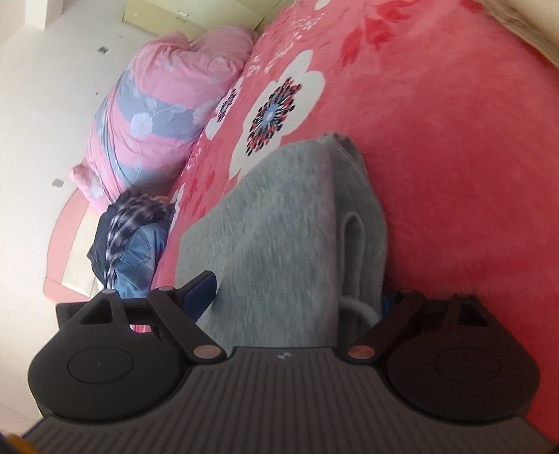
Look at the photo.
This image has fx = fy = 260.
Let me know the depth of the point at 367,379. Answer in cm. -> 4.6cm
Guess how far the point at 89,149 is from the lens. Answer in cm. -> 100.9cm
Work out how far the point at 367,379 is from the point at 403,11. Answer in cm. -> 32.7cm
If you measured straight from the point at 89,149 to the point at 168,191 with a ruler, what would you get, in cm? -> 52.2cm
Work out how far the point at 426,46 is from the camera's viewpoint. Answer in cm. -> 15.9cm
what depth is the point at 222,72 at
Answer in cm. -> 86.3cm
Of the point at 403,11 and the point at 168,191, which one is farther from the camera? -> The point at 168,191
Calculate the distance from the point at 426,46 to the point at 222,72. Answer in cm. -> 88.5cm
